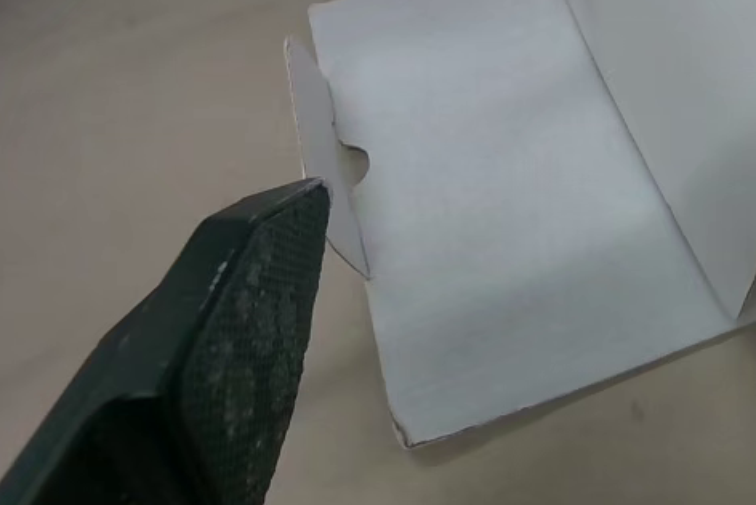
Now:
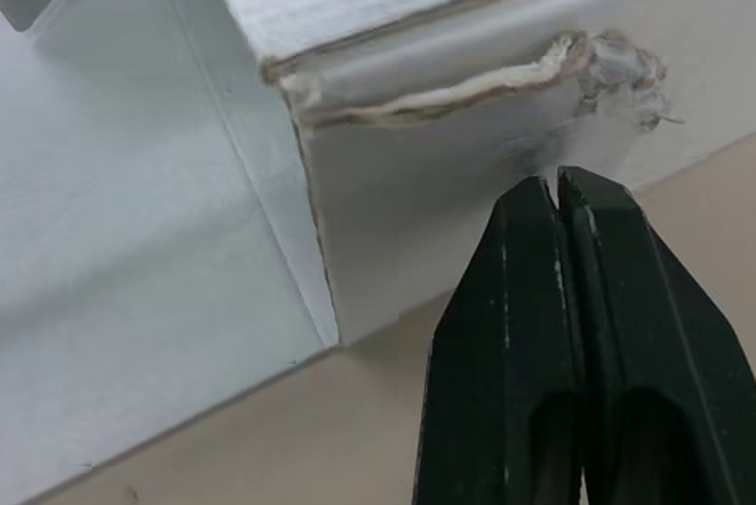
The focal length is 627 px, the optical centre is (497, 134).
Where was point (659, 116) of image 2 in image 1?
out of view
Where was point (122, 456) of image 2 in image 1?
[590, 377]
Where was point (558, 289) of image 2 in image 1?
on the gripper
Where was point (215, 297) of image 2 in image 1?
[650, 251]
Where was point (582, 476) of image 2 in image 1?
on the gripper
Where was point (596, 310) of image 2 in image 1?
on the gripper
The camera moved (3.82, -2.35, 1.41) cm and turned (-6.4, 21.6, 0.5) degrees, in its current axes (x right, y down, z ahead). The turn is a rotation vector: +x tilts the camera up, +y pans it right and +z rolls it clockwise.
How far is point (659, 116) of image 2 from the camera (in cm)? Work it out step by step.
In image 1: out of view, so can't triangulate
Estimated depth ≈ 11.1 cm
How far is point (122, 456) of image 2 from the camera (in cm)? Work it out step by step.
In image 1: (590, 377)
Lens distortion: small
With the camera's turn undone = (590, 377) rotated by (6.4, -21.6, -0.5) degrees = (353, 302)
Shift in x = 353 − 122 = 231 px
Pixels from centre = 353 − 497 = -144 px
Depth = (focal length × move right − pixels from centre × move ahead) / shift = (627 × 3.82 − (-144) × 1.41) / 231 = (2395.14 − (-203.04)) / 231 = 2598.18 / 231 = 11.2 cm
